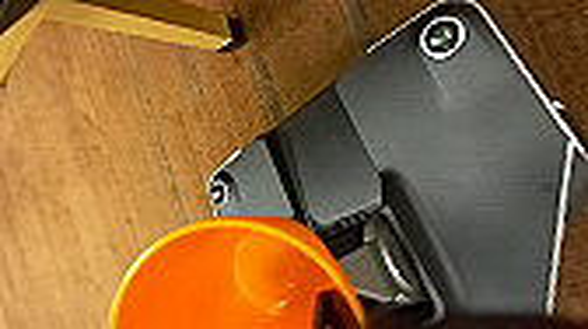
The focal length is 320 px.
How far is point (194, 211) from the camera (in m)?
1.236
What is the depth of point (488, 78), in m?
0.414
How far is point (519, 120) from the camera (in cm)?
39.7
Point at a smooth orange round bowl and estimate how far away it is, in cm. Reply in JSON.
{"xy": [239, 271], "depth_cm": 16.8}
